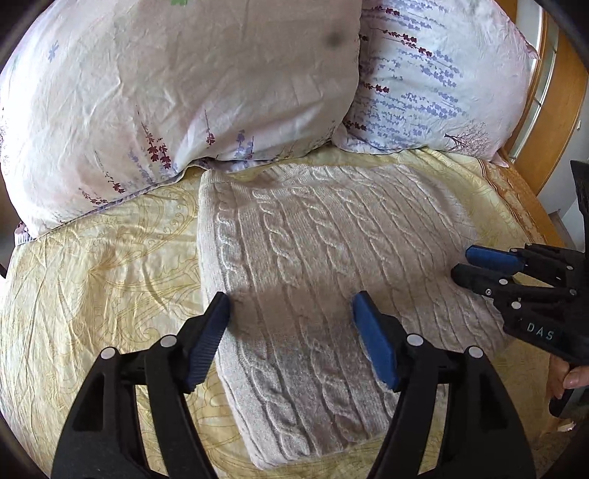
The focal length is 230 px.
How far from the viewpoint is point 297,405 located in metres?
0.087

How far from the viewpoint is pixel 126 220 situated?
0.198m

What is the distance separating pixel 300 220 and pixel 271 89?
0.131 m

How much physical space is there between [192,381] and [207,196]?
0.449 ft

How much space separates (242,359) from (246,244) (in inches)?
2.59

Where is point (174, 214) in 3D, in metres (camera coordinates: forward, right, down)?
(0.209, -0.122, -0.026)

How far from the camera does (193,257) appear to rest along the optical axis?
0.179 metres

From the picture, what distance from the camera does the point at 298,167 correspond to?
21.3cm

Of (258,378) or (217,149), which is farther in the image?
(217,149)

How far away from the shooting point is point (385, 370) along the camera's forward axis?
6.7cm

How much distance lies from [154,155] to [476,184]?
0.455m

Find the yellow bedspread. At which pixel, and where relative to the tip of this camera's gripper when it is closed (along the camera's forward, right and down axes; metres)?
(110, 265), offset (0.034, -0.176, -0.010)

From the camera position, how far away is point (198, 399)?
0.370ft

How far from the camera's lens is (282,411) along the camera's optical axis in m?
0.086

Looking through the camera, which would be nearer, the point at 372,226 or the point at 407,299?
the point at 407,299

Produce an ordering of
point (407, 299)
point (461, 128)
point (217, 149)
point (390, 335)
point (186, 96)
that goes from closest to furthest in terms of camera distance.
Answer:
point (390, 335) < point (407, 299) < point (186, 96) < point (217, 149) < point (461, 128)

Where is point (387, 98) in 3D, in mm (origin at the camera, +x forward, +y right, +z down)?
(237, 125, -187)

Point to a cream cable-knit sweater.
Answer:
(313, 240)

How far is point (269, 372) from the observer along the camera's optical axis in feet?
0.314
